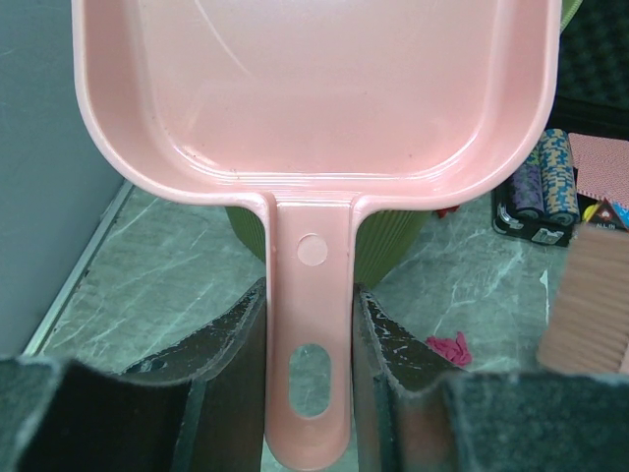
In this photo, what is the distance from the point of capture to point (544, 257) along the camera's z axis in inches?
19.80

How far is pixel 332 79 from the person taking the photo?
14.2cm

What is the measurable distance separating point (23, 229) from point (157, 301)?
14.1 cm

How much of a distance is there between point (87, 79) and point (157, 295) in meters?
0.36

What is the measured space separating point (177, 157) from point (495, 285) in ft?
1.41

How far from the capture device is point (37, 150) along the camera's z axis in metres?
0.41

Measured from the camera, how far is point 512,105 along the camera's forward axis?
13.0cm

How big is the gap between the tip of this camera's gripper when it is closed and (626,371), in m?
0.25

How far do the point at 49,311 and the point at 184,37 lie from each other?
0.41 meters

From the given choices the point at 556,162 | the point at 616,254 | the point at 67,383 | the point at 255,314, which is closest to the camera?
the point at 67,383

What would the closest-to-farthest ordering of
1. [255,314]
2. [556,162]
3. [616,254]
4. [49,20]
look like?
[255,314] → [616,254] → [49,20] → [556,162]

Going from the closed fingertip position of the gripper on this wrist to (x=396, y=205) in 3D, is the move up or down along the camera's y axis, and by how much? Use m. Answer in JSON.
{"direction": "up", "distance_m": 0.027}

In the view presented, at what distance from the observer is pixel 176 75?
0.14 metres

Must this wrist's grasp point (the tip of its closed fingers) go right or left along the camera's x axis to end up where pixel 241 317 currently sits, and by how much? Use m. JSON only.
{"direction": "left", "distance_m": 0.019}

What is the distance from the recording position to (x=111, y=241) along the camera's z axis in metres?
0.49

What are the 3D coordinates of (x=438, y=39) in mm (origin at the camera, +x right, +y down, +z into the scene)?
(41, -65, 138)

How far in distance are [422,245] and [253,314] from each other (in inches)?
16.57

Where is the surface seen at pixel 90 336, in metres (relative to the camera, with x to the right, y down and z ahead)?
(-0.224, 0.101, 0.432)

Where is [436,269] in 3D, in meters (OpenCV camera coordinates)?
(0.143, 0.039, 0.488)

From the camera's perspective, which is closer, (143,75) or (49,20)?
(143,75)

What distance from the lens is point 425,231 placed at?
1.681ft

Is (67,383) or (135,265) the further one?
(135,265)

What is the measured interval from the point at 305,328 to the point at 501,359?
0.39 m

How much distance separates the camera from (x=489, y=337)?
0.45 meters

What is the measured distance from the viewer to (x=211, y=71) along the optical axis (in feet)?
0.47

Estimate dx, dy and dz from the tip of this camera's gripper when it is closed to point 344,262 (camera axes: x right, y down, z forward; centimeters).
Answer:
(0.8, -1.1, -2.7)

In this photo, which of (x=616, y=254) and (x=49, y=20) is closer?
(x=616, y=254)
